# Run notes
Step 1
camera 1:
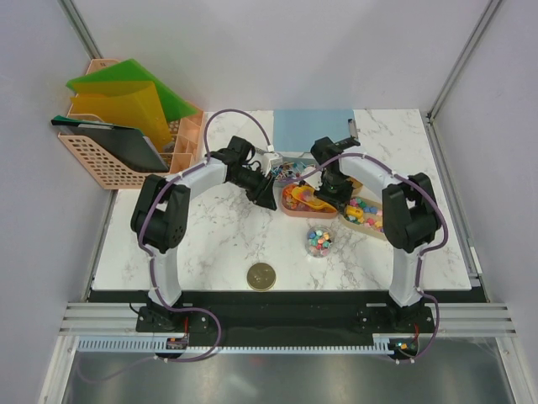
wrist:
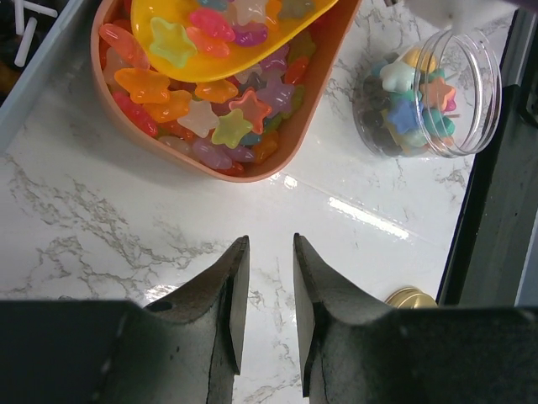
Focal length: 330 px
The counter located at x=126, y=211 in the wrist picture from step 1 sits 17 cm from the camera.
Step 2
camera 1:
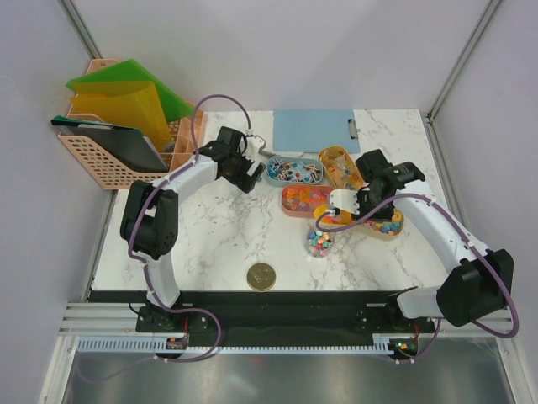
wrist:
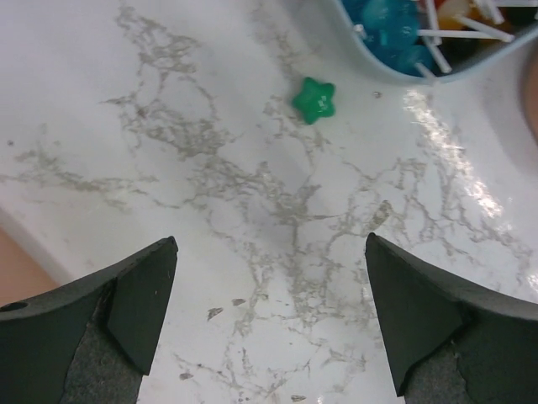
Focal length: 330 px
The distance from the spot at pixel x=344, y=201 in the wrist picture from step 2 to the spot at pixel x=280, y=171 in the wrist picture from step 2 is 4 cm.
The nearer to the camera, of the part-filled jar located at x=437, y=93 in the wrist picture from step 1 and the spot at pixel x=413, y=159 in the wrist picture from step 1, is the part-filled jar located at x=437, y=93 in the wrist picture from step 1.
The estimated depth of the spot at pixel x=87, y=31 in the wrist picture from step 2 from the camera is 18 cm.
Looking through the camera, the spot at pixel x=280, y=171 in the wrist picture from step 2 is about 20 cm away.
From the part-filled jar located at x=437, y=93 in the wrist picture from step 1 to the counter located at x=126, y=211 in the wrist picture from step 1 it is 21 cm.
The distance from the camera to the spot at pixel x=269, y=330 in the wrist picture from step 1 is 22 cm.
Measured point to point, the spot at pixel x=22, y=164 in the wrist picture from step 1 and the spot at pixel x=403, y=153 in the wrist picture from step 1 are 23 cm apart.
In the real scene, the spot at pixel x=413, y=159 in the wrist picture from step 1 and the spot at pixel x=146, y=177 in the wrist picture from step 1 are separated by 22 cm, point to point.
